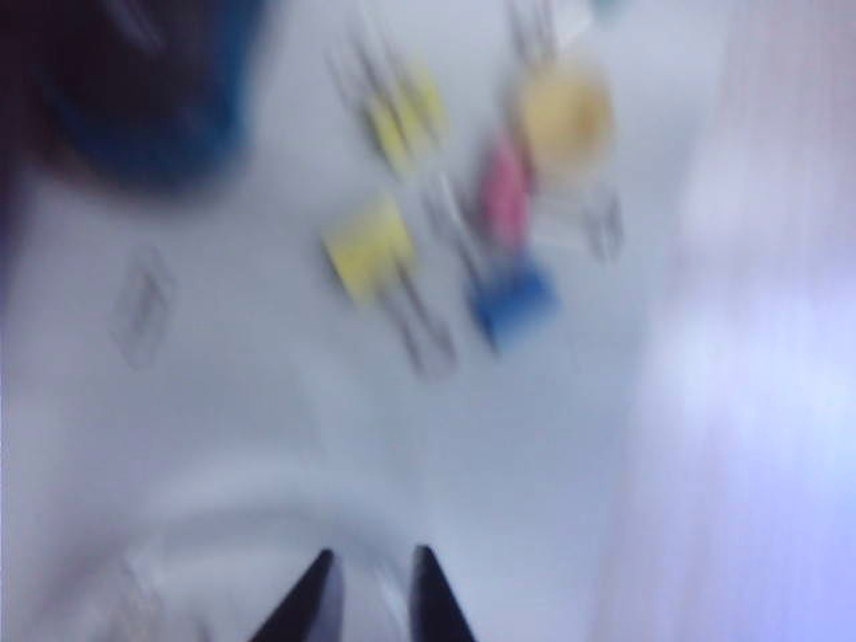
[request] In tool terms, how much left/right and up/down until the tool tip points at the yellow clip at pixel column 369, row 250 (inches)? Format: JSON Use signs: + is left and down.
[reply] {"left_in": 0.5, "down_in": -0.3}
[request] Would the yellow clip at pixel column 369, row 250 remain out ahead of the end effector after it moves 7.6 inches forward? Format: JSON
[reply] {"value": false}
